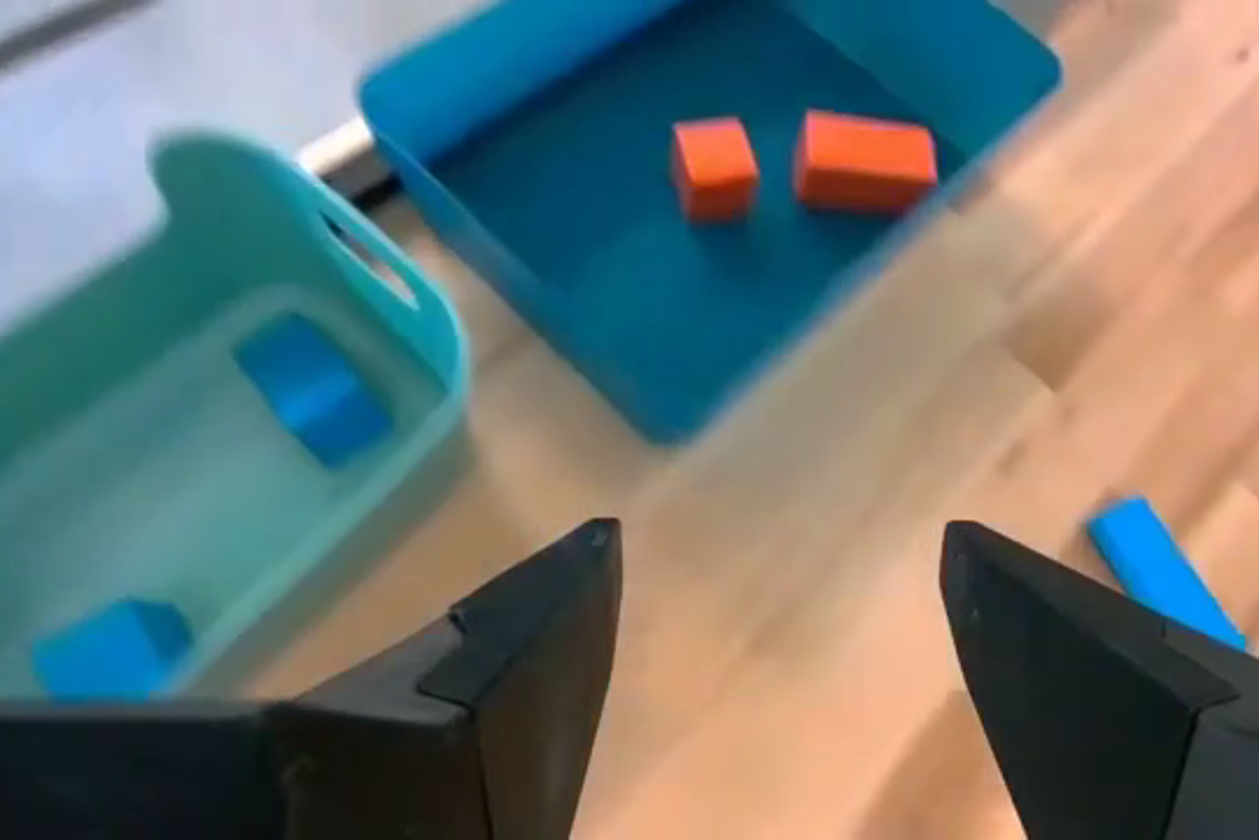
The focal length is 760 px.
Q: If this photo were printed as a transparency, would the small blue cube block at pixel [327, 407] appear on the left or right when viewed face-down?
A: right
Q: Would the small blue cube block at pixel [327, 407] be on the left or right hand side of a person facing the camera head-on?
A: right
